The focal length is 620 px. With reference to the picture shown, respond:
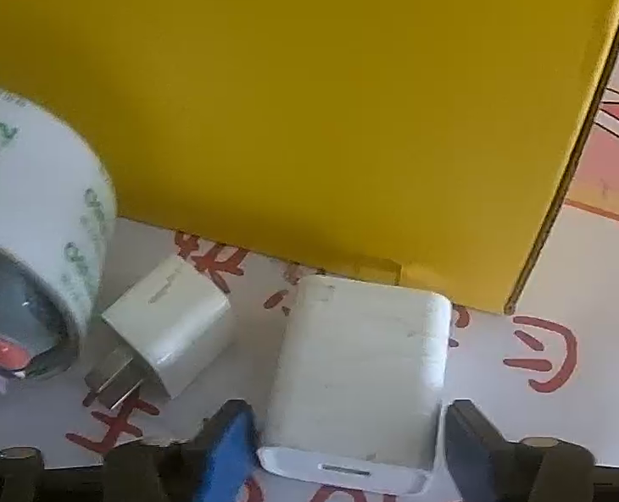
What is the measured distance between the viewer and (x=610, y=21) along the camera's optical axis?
0.102 meters

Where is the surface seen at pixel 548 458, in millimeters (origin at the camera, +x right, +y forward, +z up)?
(36, 88, -32)

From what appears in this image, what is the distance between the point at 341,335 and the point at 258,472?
0.163 feet

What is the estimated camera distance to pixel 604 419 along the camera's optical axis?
0.552ft

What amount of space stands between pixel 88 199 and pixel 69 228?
0.012 meters

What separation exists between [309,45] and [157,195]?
85mm

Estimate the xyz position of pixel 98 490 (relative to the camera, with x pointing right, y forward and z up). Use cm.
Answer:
(-3.1, 8.5, -3.5)

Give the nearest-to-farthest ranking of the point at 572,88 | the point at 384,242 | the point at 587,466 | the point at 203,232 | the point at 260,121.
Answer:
1. the point at 587,466
2. the point at 572,88
3. the point at 260,121
4. the point at 384,242
5. the point at 203,232

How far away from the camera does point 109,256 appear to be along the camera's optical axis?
8.17 inches

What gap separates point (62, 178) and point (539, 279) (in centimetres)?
14.7

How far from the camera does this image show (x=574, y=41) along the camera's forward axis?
0.355 feet

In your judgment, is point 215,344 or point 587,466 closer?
point 587,466

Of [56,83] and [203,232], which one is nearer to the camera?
[56,83]

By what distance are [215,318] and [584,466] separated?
10.7 cm

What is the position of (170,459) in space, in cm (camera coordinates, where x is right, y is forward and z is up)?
(-2.3, 9.7, -3.3)

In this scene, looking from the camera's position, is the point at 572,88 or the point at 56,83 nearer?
the point at 572,88

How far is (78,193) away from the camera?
15.2cm

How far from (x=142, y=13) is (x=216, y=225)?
0.259 ft

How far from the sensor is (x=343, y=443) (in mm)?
130

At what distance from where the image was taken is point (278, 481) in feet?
0.532

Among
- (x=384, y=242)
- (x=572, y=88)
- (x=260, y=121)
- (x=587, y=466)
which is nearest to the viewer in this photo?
(x=587, y=466)

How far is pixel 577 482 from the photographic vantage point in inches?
3.10

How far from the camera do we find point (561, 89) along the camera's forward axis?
0.387 ft
